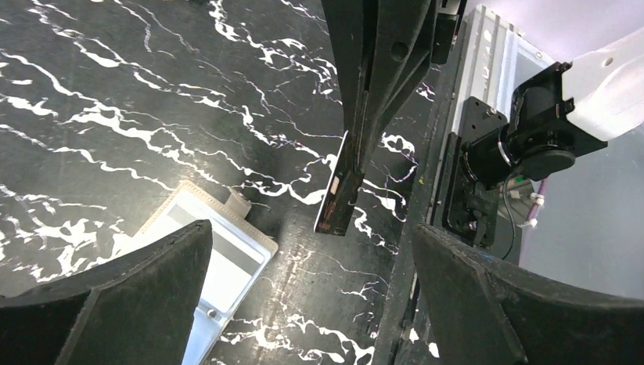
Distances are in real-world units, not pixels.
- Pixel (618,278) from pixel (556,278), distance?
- Roughly 12.5 cm.
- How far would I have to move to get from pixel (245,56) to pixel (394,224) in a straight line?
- Roughly 24.2 cm.
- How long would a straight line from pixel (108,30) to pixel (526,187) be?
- Roughly 52.5 cm.
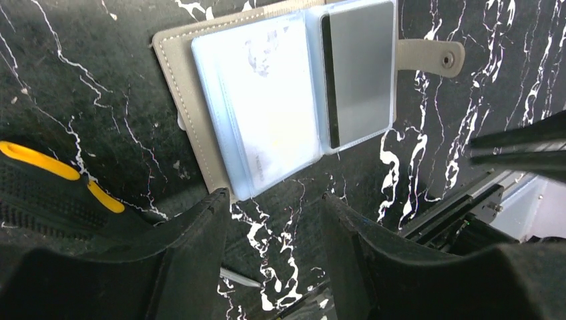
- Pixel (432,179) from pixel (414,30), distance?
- Roughly 17.0 cm.
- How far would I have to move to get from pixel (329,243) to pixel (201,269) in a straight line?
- Roughly 5.5 cm.
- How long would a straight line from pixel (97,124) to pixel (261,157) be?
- Roughly 8.5 cm.
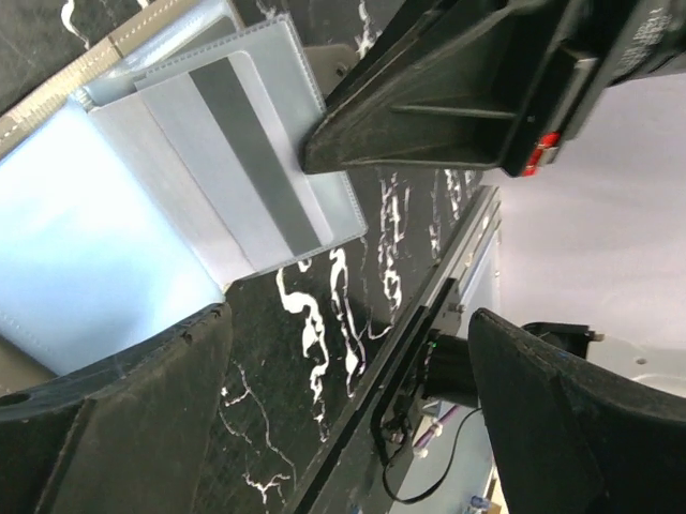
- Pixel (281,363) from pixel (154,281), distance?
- Roughly 10.9 cm.
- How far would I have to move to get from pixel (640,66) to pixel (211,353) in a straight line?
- Roughly 19.7 cm.
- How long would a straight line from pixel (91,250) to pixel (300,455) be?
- Roughly 19.3 cm.
